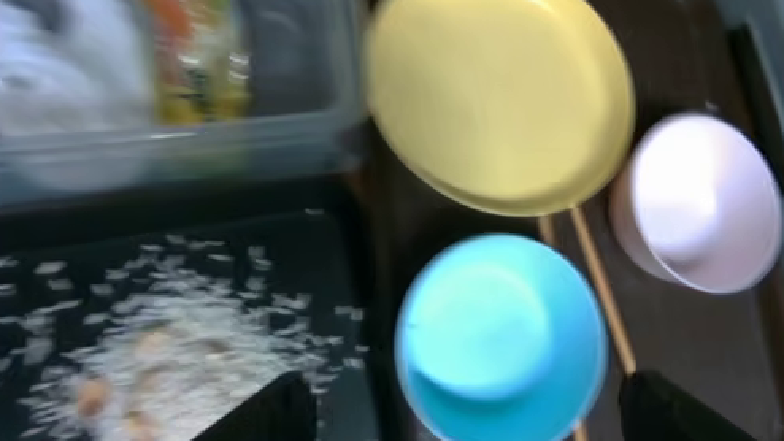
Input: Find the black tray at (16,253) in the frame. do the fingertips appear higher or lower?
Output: lower
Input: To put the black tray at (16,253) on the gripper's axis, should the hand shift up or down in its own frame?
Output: down
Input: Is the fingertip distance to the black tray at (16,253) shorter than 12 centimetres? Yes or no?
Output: no
